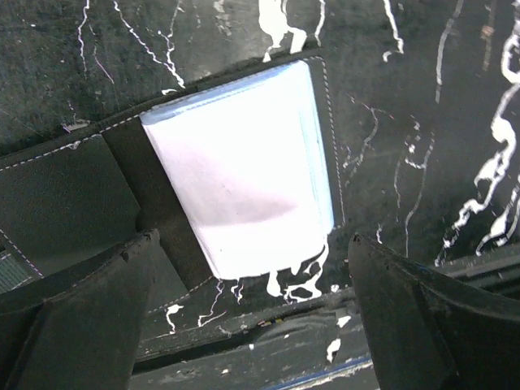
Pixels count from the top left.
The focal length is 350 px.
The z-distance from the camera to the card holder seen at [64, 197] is 0.149 m.
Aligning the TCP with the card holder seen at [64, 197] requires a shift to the left.
